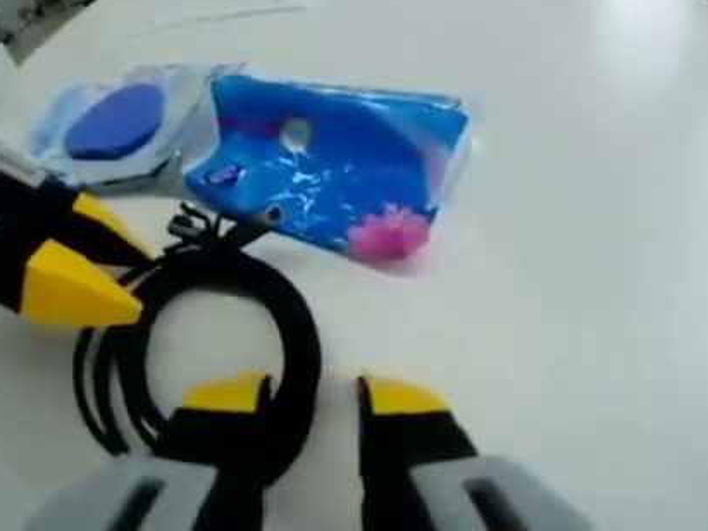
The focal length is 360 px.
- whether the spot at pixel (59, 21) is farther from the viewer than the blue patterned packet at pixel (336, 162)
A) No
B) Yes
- B)
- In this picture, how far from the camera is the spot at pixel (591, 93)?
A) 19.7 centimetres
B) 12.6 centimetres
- A)
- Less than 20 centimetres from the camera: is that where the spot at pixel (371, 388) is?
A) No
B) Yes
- B)
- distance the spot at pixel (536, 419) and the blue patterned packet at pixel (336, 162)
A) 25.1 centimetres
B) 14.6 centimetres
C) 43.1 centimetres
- B)
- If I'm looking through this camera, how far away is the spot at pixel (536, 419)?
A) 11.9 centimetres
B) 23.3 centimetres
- A)
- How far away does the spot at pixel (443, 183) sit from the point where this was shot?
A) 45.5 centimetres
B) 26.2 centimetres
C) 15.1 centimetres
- C)
